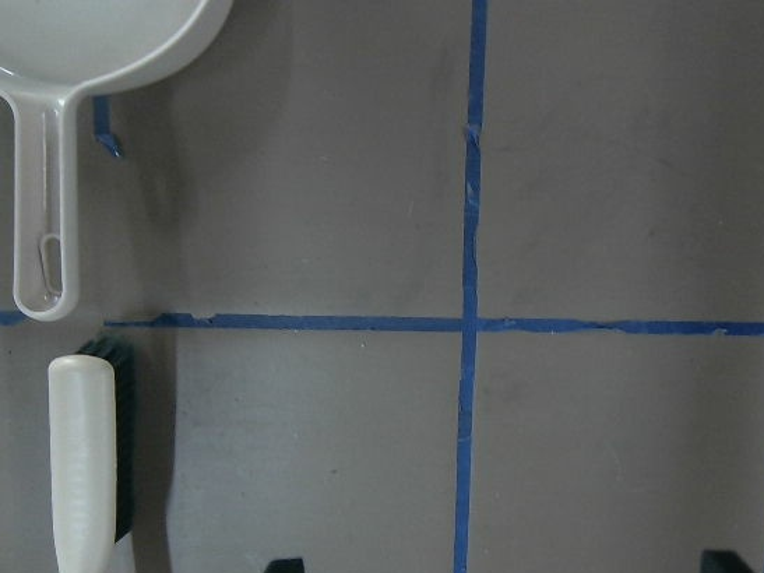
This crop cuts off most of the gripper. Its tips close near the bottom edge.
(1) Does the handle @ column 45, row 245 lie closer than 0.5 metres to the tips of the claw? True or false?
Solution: True
